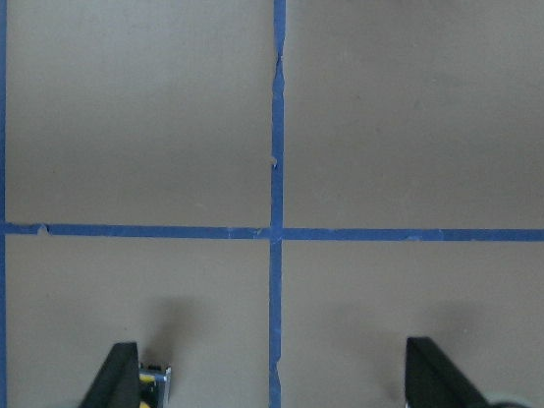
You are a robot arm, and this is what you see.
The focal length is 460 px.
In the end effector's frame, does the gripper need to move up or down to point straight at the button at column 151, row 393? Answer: Down
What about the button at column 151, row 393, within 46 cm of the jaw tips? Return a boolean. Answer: True
